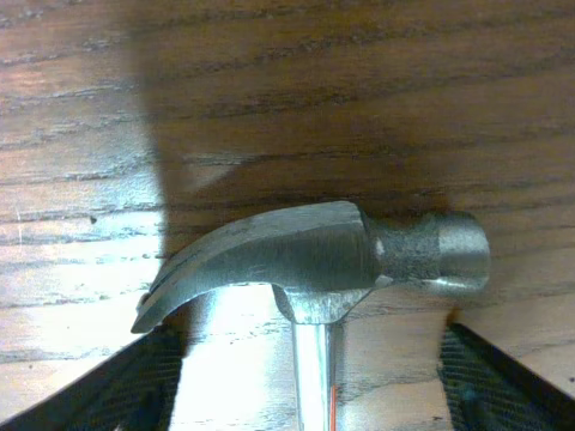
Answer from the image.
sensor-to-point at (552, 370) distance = 9.9cm.
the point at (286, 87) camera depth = 6.9cm.
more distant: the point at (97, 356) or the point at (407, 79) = The point at (97, 356).
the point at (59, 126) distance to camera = 7.4cm.
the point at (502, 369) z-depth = 7.1cm.
